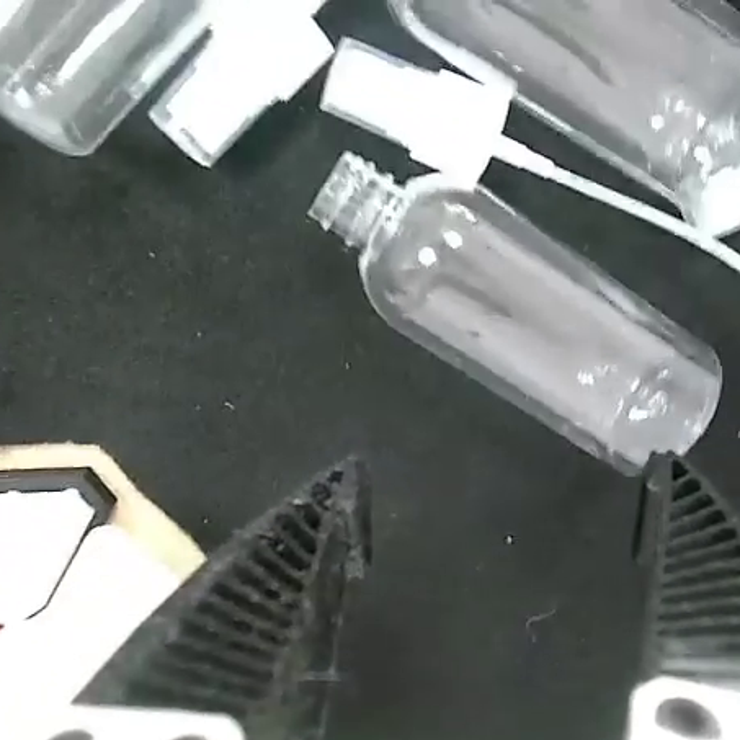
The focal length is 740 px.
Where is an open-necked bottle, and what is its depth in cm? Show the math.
Location: (538, 319)
Opposite edges: (325, 183), (702, 434)
Apparent size = √((702 − 325)² + (434 − 183)²) = 453 px
True size ≈ 12.0 cm
Distance from the camera = focal length × true size ÷ apparent size = 740 × 12.0 ÷ 453 = 19.6 cm
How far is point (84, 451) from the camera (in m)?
0.21
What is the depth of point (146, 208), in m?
0.19
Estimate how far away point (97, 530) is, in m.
0.22
